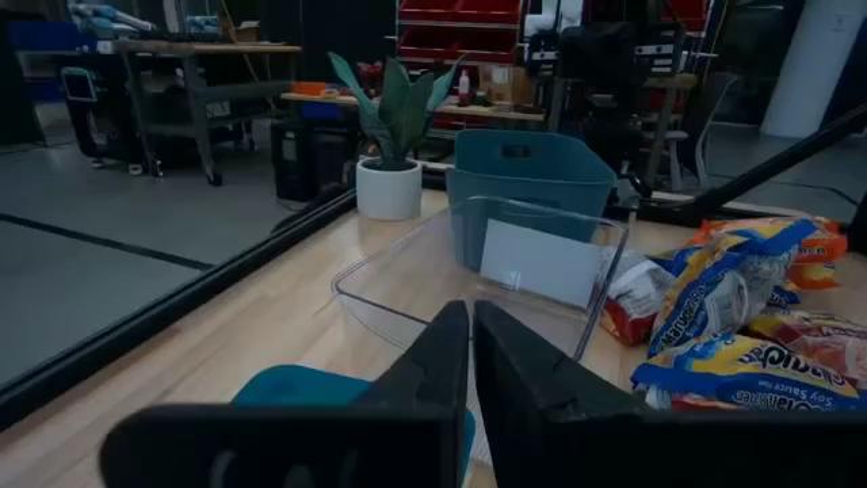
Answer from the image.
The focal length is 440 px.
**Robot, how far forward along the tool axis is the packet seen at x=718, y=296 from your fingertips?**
approx. 20.9 cm

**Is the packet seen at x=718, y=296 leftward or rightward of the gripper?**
right

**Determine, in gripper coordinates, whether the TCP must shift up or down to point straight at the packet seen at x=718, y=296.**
down

